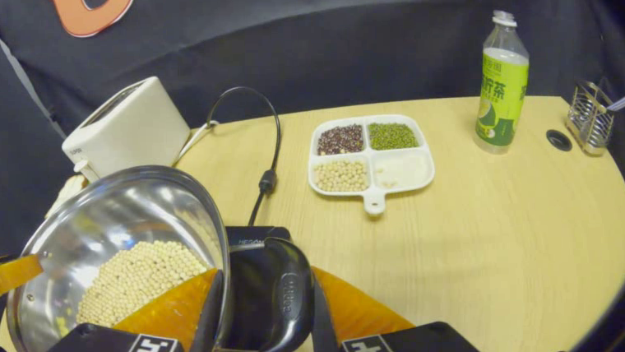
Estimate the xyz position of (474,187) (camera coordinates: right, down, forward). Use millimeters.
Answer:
(200, 17, 281)

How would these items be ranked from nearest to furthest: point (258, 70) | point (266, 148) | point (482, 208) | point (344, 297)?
point (344, 297) < point (482, 208) < point (266, 148) < point (258, 70)

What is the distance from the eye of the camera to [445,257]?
8.98 inches

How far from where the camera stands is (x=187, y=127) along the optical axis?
48.7 cm

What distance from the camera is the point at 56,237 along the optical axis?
174mm

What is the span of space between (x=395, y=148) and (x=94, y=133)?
403 millimetres

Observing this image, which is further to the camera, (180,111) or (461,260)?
(180,111)

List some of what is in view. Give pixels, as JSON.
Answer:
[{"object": "dark induction cooktop", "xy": [246, 255]}]

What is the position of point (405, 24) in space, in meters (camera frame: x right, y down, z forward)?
(0.208, -0.343, 0.436)

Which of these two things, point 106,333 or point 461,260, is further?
point 461,260

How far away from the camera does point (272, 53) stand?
497 mm

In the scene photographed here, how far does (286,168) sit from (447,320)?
0.977 ft

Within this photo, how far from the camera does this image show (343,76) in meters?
0.53

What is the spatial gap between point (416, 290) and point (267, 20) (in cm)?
55.5

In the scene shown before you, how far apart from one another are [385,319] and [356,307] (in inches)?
0.64

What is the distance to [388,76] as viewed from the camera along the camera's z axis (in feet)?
1.73

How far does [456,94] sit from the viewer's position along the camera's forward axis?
1.763 ft

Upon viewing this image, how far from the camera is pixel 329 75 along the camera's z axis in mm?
533
